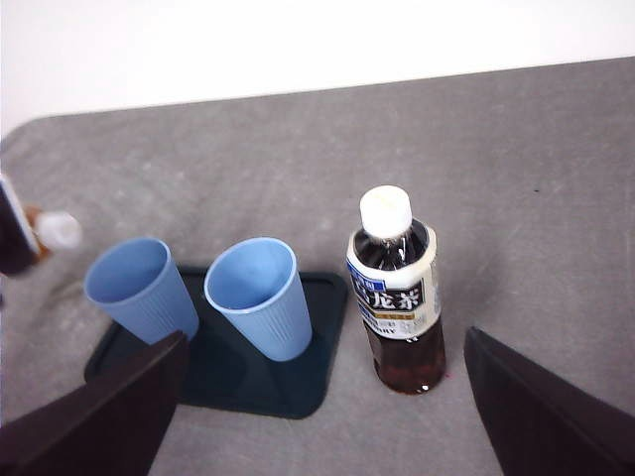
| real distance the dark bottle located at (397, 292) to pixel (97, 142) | 74.7cm |
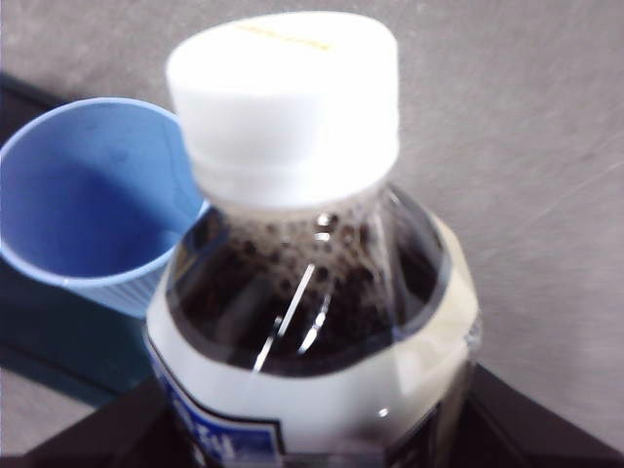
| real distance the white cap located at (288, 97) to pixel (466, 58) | 36.1cm |
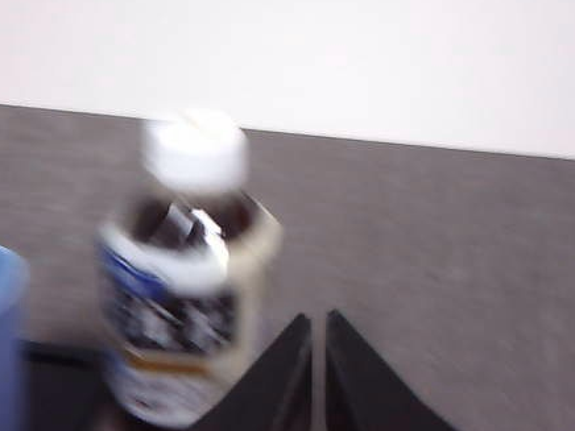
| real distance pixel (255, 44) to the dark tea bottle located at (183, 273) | 55.3cm |
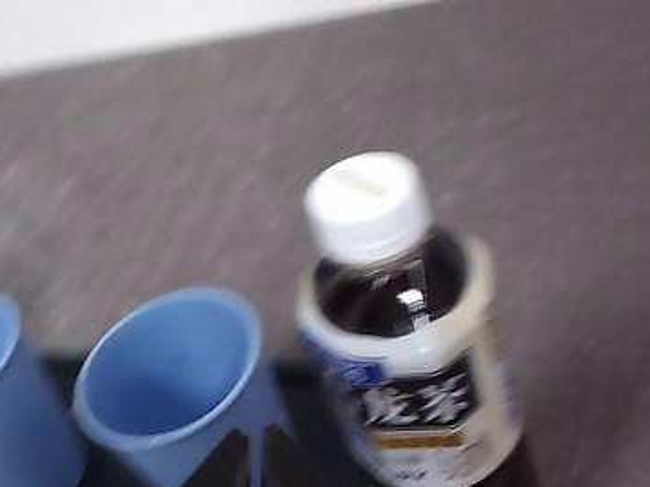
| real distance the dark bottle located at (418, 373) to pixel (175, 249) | 36.3cm |
